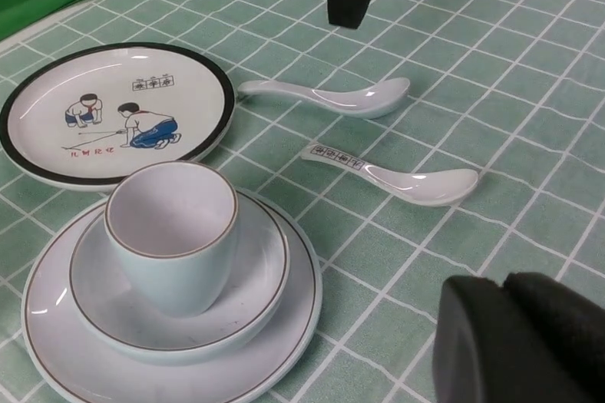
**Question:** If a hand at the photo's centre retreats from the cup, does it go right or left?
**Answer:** right

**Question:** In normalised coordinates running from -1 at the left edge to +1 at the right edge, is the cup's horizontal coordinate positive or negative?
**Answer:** negative

